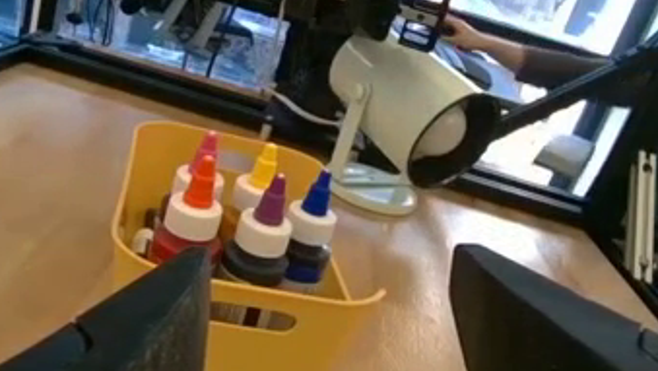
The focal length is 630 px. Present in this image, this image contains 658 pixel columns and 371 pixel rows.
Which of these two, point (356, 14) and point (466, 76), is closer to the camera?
point (356, 14)

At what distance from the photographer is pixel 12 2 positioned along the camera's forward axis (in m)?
3.382

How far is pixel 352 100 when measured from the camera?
2.099 ft

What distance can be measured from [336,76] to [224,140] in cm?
22.4

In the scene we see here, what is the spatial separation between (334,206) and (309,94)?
0.522 feet

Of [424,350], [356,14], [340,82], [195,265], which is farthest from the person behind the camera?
[340,82]

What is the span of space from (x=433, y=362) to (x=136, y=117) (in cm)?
43.5

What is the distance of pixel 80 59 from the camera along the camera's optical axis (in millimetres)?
776

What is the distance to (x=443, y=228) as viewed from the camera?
0.679 meters

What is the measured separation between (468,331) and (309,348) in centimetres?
23.8

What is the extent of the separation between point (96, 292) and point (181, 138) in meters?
0.132

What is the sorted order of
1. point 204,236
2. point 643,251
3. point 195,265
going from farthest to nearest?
point 643,251 → point 204,236 → point 195,265

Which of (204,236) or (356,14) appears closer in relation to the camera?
(204,236)

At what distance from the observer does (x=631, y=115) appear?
76.9cm

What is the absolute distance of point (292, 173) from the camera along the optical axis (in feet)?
1.609

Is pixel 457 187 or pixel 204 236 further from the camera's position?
pixel 457 187

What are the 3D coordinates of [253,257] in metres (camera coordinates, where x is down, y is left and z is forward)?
(0.037, 0.040, 0.323)

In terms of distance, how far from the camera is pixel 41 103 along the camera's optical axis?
25.39 inches

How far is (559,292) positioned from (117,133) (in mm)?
611

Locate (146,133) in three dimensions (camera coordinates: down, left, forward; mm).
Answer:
(-38, 131, 439)

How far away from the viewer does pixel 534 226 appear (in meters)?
0.780

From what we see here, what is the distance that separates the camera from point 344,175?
684 millimetres

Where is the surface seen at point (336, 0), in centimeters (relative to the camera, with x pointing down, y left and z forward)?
(-17.1, -0.6, 58.2)
